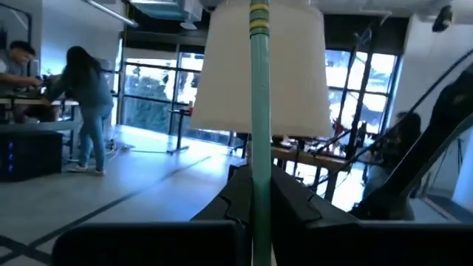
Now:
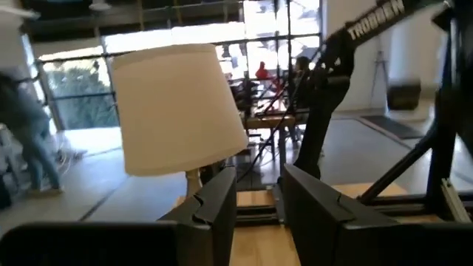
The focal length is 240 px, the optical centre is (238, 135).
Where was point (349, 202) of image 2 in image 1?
on the gripper
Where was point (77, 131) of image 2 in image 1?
[132, 128]
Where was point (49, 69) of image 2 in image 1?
[129, 72]
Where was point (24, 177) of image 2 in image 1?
[77, 152]
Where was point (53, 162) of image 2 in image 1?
[104, 146]
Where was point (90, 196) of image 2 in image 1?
[126, 185]
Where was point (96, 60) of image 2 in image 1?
[167, 74]
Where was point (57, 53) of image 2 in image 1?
[140, 59]
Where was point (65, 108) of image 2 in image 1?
[129, 107]
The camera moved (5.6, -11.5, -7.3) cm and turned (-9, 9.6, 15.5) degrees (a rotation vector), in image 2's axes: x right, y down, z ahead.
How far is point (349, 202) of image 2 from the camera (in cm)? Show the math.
In image 1: it moves with the camera, so can't triangulate
Estimated depth ≈ 6.9 cm
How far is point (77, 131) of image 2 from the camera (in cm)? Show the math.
In image 1: (132, 128)
Lens distortion: small
With the camera's turn undone = (132, 128) rotated by (9, -9.6, -15.5) degrees = (76, 125)
Parallax in y = 125 - 131 = -6 px, too small to triangulate
Estimated depth ≈ 467.2 cm
